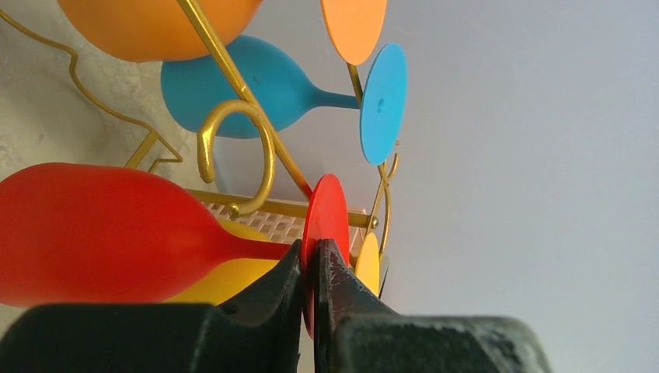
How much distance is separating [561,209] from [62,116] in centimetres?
57.0

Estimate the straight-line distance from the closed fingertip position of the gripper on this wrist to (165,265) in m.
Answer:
0.070

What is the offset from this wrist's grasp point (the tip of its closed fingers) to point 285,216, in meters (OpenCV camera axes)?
(-0.059, 0.012, 0.310)

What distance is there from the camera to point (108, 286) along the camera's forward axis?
14.9cm

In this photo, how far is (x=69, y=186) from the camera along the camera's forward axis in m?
0.162

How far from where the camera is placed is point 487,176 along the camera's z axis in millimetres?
408

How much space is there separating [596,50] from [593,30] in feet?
0.062

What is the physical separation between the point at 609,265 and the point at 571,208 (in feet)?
0.333

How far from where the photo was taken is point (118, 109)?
39.8 centimetres

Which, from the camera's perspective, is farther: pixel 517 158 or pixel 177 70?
pixel 517 158

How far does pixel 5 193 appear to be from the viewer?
0.161 metres

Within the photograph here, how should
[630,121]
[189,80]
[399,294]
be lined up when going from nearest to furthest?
[189,80]
[630,121]
[399,294]

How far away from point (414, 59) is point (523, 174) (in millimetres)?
187

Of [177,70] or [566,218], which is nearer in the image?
[177,70]

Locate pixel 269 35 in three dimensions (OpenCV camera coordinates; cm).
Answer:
(-8.1, -19.1, 41.1)

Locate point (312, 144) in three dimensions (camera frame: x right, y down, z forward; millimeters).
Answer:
(-32, -64, 473)

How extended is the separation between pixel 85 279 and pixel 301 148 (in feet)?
1.167

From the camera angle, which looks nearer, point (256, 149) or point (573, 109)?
point (573, 109)

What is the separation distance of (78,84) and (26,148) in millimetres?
85

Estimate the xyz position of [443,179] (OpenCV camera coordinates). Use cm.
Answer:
(14.1, -1.4, 43.2)

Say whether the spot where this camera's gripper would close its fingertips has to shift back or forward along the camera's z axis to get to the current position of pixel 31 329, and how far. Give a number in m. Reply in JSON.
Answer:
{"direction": "back", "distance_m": 0.117}

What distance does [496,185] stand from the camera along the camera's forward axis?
0.411 meters

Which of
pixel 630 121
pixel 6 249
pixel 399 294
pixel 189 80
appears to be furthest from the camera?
pixel 399 294

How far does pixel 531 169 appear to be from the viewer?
0.385 meters

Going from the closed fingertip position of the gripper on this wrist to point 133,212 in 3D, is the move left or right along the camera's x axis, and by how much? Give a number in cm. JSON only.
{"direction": "left", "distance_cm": 8.6}

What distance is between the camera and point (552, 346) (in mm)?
539

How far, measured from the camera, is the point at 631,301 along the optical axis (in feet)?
1.436
